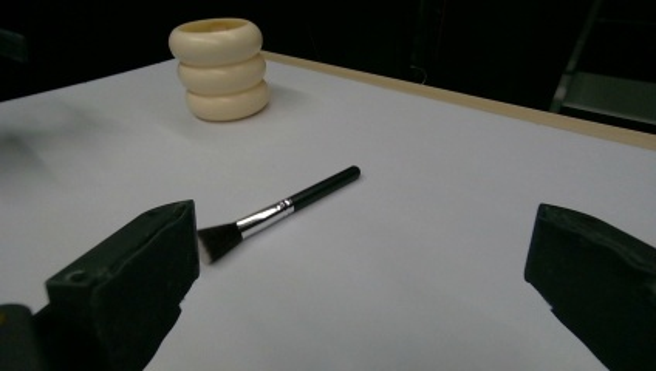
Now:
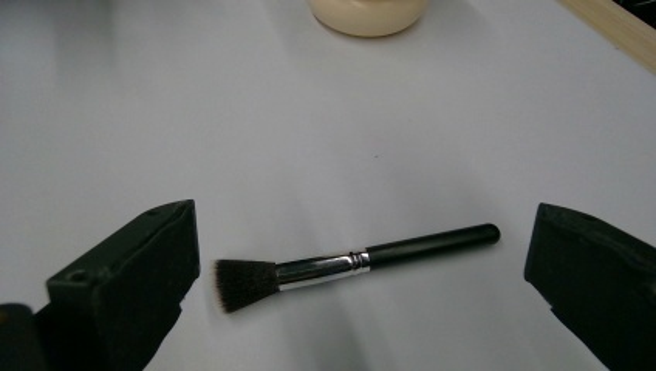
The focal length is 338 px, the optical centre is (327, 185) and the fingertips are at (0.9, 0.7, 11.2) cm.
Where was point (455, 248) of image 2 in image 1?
[337, 183]
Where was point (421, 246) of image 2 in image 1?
[318, 187]
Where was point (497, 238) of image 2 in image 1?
[359, 172]
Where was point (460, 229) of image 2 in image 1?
[337, 173]
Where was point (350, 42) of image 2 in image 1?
[225, 124]
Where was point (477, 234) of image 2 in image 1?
[347, 172]
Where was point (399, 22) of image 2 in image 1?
[256, 105]
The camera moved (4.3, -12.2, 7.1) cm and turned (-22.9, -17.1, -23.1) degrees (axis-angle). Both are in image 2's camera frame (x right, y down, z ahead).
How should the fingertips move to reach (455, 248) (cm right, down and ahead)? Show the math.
Same point in image 1: (337, 183)
Lens distortion: small
With the camera's turn undone = (337, 183) rotated by (22.9, 17.1, 23.1) degrees = (476, 66)
Parallax in y = 66 - 248 = -182 px
Pixels from centre = 66 - 185 = -119 px
Depth = (focal length · move down - pixels from centre · move ahead) / parallax = (338 · (-12.2) - (-119) · 7.1) / (-182) = (-4123.6 - (-844.9)) / (-182) = -3278.7 / (-182) = 18.0 cm
Right of the camera = (x - centre x) · depth / focal length = (455 - 327) · 18.0 / 338 = 6.8 cm
Down from the camera = (y - centre y) · depth / focal length = (248 - 185) · 18.0 / 338 = 3.4 cm
From the fingertips = (right, down, depth) - fingertips = (6.8, 3.4, 18.0) - (0.9, 0.7, 11.2) = (5.9, 2.7, 6.8) cm
Would closing now pinch that exact spot? no
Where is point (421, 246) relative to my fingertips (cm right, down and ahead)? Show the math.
Same point in image 1: (318, 187)
Lens distortion: small
With the camera's turn undone = (318, 187) rotated by (22.9, 17.1, 23.1) degrees = (453, 63)
Parallax in y = 63 - 246 = -183 px
Pixels from centre = 63 - 185 = -122 px
Depth = (focal length · move down - pixels from centre · move ahead) / parallax = (338 · (-12.2) - (-122) · 7.1) / (-183) = (-4123.6 - (-866.2)) / (-183) = -3257.4 / (-183) = 17.8 cm
Right of the camera = (x - centre x) · depth / focal length = (421 - 327) · 17.8 / 338 = 5.0 cm
Down from the camera = (y - centre y) · depth / focal length = (246 - 185) · 17.8 / 338 = 3.2 cm
From the fingertips = (right, down, depth) - fingertips = (5.0, 3.2, 17.8) - (0.9, 0.7, 11.2) = (4.1, 2.5, 6.6) cm
Would closing now pinch that exact spot? no
